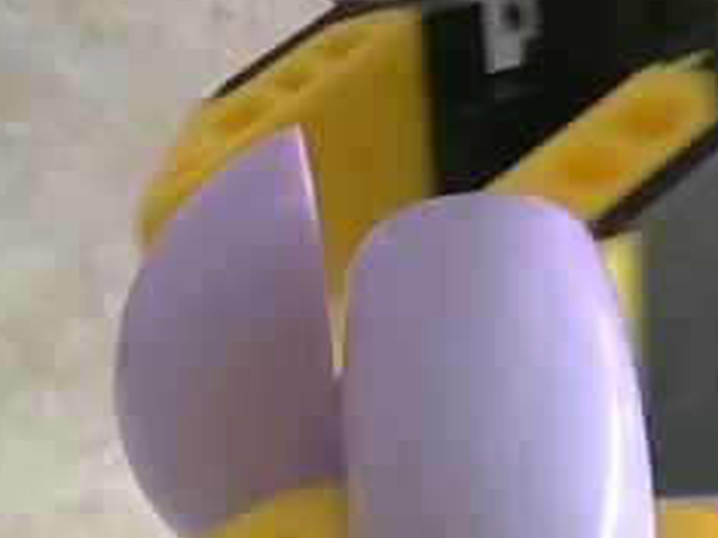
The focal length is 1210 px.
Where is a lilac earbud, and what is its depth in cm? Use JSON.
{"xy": [496, 444], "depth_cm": 7.3}
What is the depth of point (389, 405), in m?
0.077
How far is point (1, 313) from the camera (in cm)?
40.6
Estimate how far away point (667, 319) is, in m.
0.144
